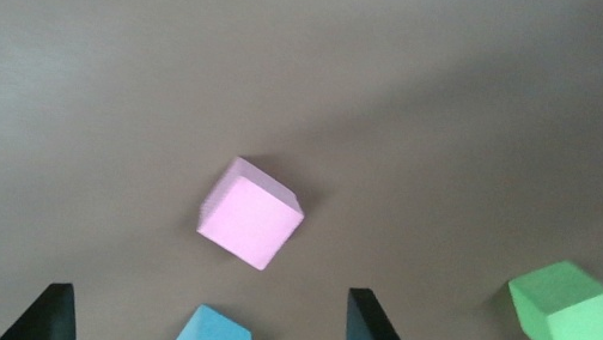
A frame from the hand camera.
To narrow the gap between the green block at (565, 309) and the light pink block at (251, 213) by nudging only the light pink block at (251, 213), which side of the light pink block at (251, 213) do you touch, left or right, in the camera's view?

Left.

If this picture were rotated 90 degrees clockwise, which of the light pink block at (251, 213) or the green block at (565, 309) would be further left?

The green block.

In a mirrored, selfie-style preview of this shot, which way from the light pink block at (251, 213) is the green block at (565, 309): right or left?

Left.

